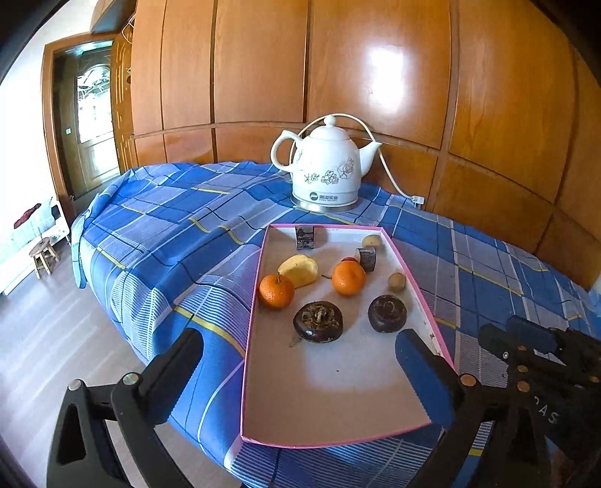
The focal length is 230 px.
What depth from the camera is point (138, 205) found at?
1.688 ft

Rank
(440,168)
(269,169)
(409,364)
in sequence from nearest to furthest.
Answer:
(409,364), (440,168), (269,169)

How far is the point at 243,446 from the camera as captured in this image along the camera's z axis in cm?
13.4

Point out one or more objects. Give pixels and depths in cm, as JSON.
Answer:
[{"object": "wooden wall panels", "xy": [375, 75], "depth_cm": 41.0}, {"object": "blue plaid cloth", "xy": [169, 233], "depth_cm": 36.3}, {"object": "pink-rimmed tray", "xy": [250, 338], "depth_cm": 19.8}]

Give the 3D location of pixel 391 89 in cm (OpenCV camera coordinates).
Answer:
(22.8, -42.3, 41.6)

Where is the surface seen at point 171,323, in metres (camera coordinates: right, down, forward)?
(-0.150, 0.073, 0.237)

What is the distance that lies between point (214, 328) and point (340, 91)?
609 millimetres

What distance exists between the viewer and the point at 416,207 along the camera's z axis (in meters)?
0.53

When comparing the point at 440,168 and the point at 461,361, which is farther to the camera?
the point at 440,168

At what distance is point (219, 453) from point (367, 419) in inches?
5.01

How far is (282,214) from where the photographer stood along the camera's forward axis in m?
0.45

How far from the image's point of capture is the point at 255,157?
724mm

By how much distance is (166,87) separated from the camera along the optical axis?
68.2 centimetres

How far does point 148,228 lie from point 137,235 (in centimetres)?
3.3

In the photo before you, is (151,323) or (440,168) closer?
(151,323)

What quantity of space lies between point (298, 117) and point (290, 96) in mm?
72

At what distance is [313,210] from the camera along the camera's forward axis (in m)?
0.47

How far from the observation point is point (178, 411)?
154 mm
